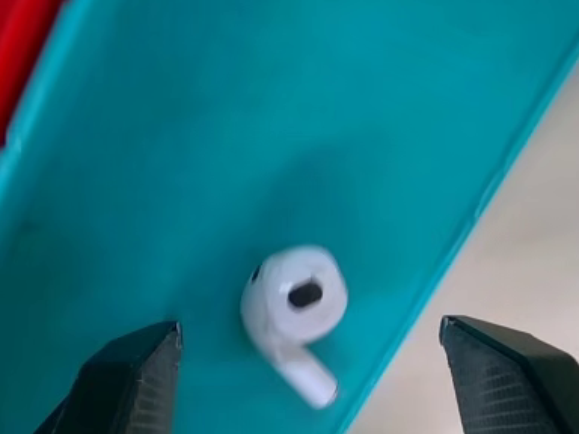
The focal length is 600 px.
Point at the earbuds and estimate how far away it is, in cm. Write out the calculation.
Location: (297, 308)
Opposite edges: (285, 378), (301, 248)
Size in the image = √((301 - 285)² + (378 - 248)²) = 131 px
True size ≈ 2.9 cm
Distance from the camera = focal length · true size / size in the image = 600 · 2.9 / 131 = 13.3 cm
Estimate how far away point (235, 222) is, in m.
0.130
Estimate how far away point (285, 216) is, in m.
0.133
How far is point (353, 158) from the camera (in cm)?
13.3
